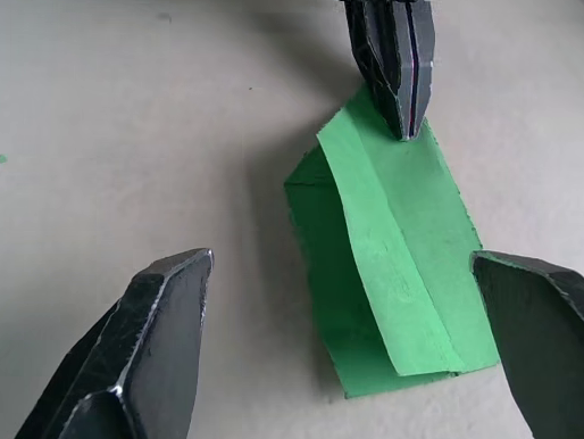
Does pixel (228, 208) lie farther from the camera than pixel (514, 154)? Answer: No
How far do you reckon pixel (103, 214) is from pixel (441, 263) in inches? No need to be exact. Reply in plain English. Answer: Around 5 inches, point to point.
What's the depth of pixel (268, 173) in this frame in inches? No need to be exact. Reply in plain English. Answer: Estimated at 6 inches.
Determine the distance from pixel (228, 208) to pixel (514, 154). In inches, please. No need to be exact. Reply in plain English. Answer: Roughly 5 inches in a straight line.
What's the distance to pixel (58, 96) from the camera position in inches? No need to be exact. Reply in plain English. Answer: Its depth is about 6 inches.
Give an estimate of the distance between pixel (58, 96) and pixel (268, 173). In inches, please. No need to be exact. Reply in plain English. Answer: It's about 3 inches.
